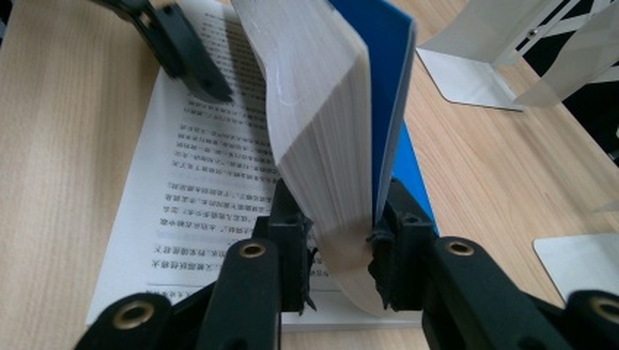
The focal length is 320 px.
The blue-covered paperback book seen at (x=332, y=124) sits 75 mm from the camera.
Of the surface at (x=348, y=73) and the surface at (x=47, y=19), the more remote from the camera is the surface at (x=47, y=19).
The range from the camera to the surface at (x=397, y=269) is 79 mm.
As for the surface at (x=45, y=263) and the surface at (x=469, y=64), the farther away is the surface at (x=469, y=64).
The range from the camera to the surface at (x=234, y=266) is 66 mm.
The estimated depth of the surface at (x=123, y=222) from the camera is 156 mm.
